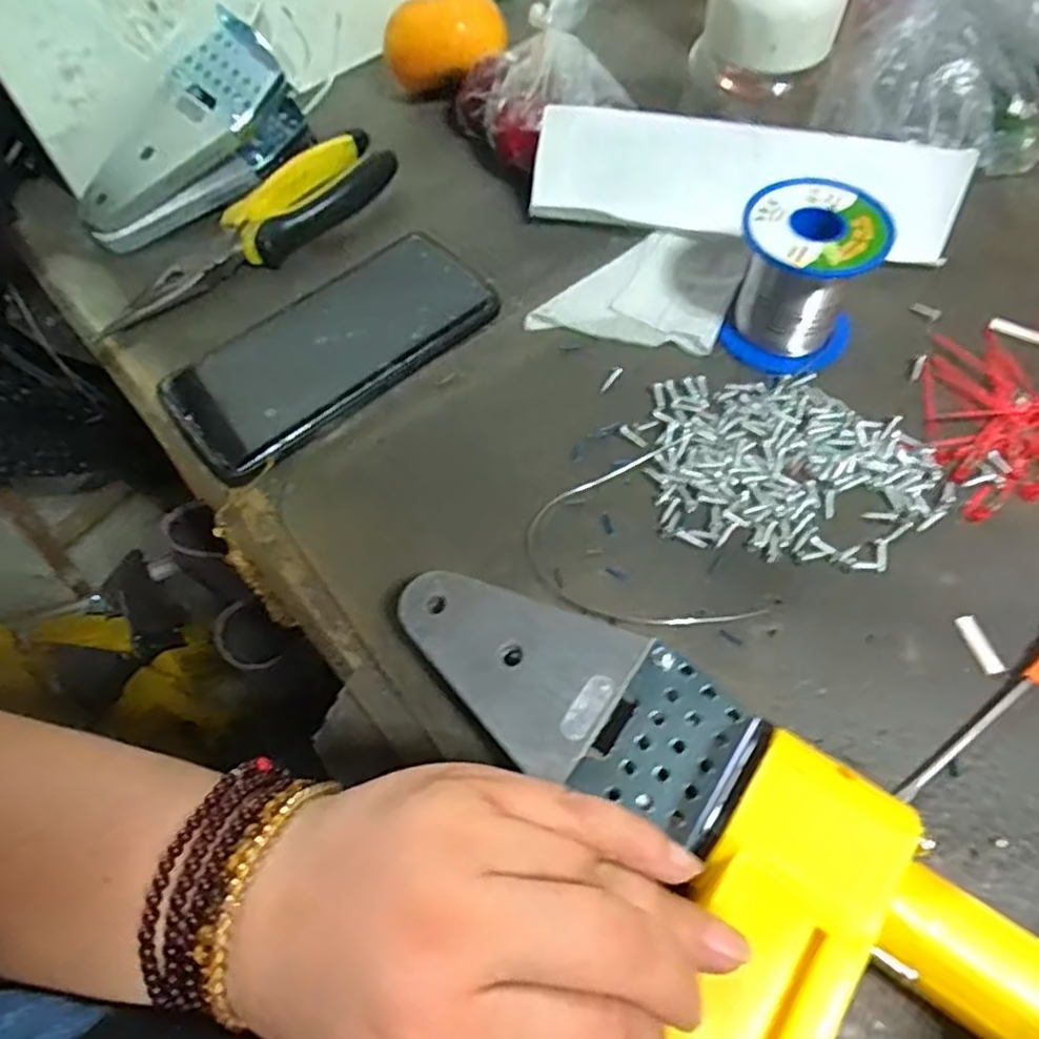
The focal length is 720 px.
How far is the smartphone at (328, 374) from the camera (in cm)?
36.3
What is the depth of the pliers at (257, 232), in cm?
39.7
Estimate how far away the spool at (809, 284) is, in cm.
34.8
